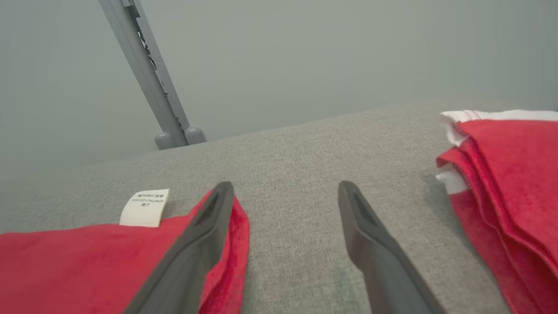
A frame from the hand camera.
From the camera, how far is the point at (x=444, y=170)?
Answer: 14.7 cm
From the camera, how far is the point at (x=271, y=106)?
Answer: 57.0 cm
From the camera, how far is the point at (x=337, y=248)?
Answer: 14.2 cm
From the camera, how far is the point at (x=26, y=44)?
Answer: 46.2 cm
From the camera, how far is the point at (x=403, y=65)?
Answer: 54.3 cm
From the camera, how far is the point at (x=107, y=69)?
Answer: 50.0 cm
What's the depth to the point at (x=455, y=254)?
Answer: 13.0 cm
